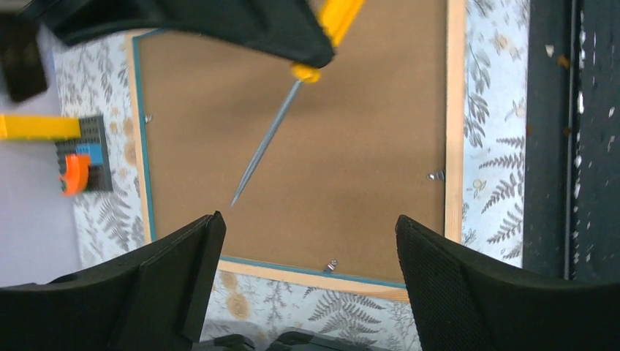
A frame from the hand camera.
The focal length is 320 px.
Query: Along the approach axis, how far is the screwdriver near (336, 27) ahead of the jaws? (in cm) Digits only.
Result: 8.2
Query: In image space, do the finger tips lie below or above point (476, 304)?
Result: above
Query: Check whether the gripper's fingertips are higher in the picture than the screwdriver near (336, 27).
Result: no
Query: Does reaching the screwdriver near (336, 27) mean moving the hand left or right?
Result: right
